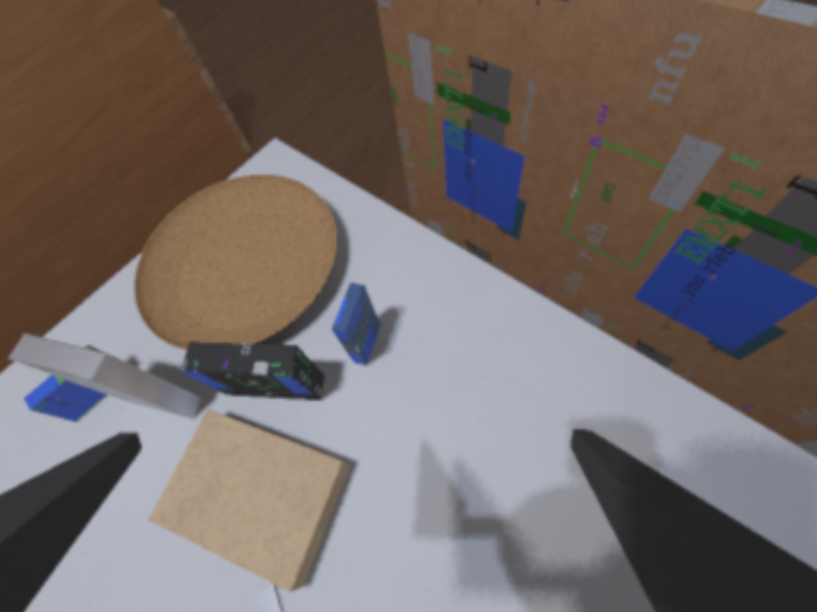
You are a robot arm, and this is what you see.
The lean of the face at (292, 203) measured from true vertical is 61 deg.
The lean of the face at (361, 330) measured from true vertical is 0 deg.
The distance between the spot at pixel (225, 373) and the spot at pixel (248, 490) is 8.2 centimeters.
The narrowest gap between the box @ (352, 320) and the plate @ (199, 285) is 4.3 centimeters.
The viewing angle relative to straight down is 29 deg.
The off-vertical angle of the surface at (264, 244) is 90 deg.
